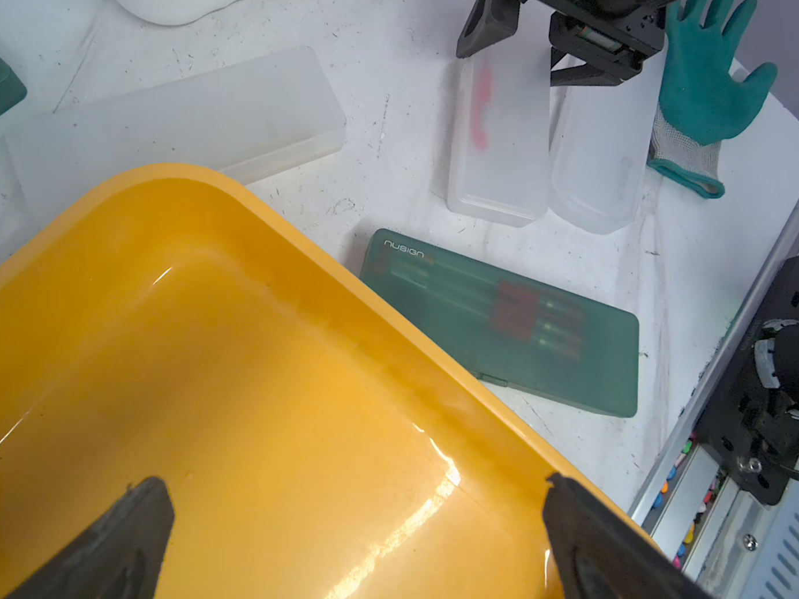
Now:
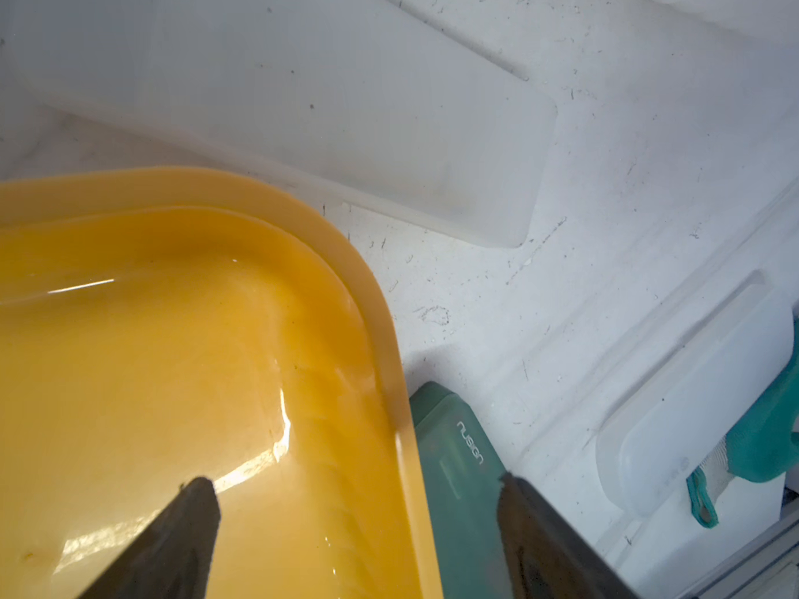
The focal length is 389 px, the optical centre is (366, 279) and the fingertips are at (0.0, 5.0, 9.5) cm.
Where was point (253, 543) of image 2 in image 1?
[330, 400]
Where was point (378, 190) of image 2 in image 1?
[241, 159]
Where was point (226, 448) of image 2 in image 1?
[255, 343]
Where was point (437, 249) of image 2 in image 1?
[314, 171]
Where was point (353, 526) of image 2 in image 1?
[370, 353]
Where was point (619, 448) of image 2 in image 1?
[557, 193]
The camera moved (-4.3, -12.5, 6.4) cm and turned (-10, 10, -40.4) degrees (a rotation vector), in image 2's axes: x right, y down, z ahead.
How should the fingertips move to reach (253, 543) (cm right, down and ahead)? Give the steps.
In image 1: (330, 400)
Lens distortion: small
With the camera's turn undone = (330, 400) rotated by (10, -10, 40.4) degrees = (218, 262)
Disparity in y = 262 - 543 = -281 px
Pixels from centre = 262 - 279 = -17 px
Depth = (focal length · move down - pixels from centre · move ahead) / disparity = (389 · (-12.5) - (-17) · 6.4) / (-281) = (-4862.5 - (-108.8)) / (-281) = -4753.7 / (-281) = 16.9 cm
Right of the camera ≈ -4.9 cm
Down from the camera ≈ 10.8 cm
Offset = (right, down, depth) - fingertips = (-4.9, 10.8, 16.9) - (0.0, 5.0, 9.5) = (-4.9, 5.8, 7.4) cm
If I closed now, would that point be between the fingertips? no
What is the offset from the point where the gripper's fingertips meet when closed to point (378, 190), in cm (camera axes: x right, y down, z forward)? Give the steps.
In image 1: (241, 159)
Lens distortion: small
With the camera's turn undone = (241, 159) rotated by (10, -10, 40.4) degrees = (304, -11)
Disparity in y = -11 - 190 = -201 px
Pixels from centre = -11 - 279 = -290 px
Depth = (focal length · move down - pixels from centre · move ahead) / disparity = (389 · (-12.5) - (-290) · 6.4) / (-201) = (-4862.5 - (-1856)) / (-201) = -3006.5 / (-201) = 15.0 cm
Right of the camera ≈ 0.5 cm
Down from the camera ≈ -3.2 cm
Offset = (right, down, depth) - fingertips = (0.5, -3.2, 15.0) - (0.0, 5.0, 9.5) = (0.5, -8.2, 5.5) cm
If I closed now, would that point be between the fingertips? no
